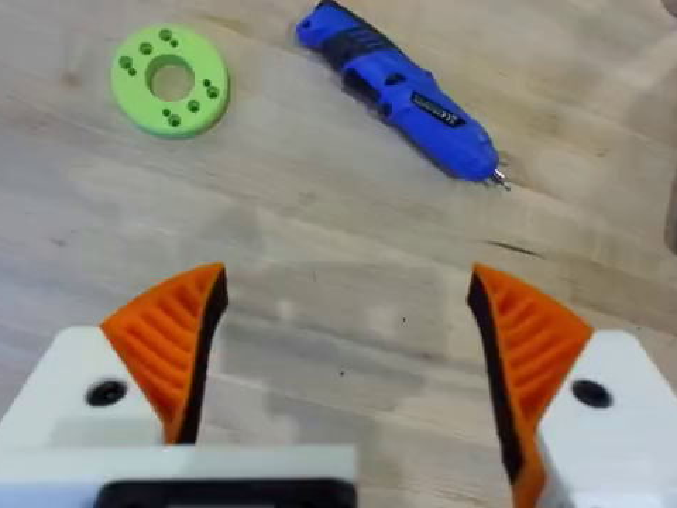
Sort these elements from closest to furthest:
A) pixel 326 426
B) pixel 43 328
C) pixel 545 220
pixel 43 328 < pixel 326 426 < pixel 545 220

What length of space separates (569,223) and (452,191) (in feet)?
0.421

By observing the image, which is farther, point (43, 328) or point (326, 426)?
point (326, 426)

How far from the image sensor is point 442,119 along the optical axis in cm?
44.0

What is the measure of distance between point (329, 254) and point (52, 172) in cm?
24.1

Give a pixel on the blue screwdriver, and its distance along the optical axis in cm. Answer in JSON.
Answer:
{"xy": [401, 91], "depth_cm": 43.5}

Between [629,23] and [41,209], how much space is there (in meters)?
0.602

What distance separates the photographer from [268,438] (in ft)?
1.479

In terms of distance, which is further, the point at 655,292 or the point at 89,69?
the point at 655,292

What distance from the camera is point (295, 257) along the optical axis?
1.512 ft

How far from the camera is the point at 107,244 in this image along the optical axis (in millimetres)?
430

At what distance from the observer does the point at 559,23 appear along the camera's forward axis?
0.525 metres

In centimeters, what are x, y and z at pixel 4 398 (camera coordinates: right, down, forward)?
(-26.6, 11.6, 41.1)

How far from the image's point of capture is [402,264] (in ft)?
1.577

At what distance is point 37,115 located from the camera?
0.422 metres

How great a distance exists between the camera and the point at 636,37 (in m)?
0.543

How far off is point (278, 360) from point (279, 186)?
15.4cm

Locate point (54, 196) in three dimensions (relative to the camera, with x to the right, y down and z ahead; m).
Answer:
(-0.234, -0.047, 0.422)
